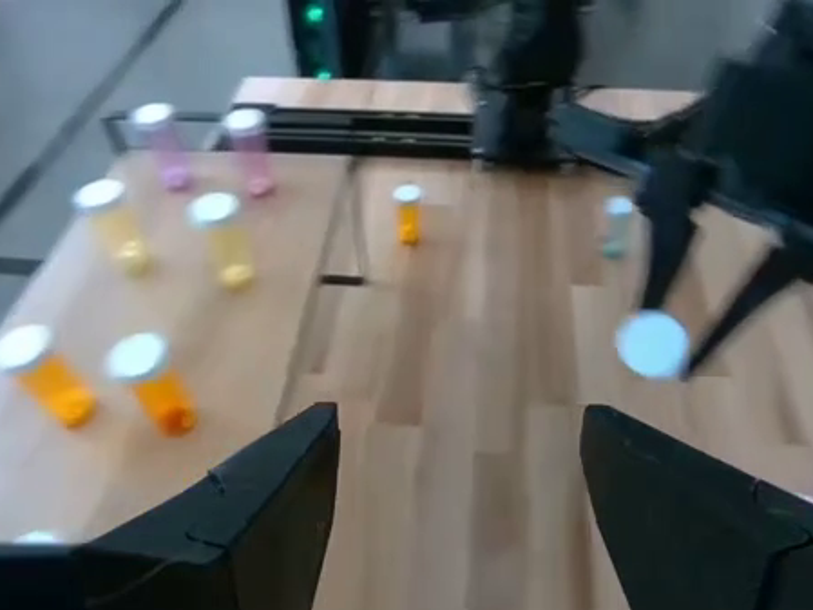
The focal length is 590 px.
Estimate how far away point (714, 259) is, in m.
0.591
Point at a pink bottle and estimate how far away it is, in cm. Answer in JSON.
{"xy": [247, 118], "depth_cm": 41.1}
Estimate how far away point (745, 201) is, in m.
0.243
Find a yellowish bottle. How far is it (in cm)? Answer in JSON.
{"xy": [22, 353], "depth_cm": 28.0}
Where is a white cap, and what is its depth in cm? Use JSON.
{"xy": [138, 355], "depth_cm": 27.9}
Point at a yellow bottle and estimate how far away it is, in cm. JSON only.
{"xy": [98, 200], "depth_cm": 35.4}
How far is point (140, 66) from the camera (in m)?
2.550
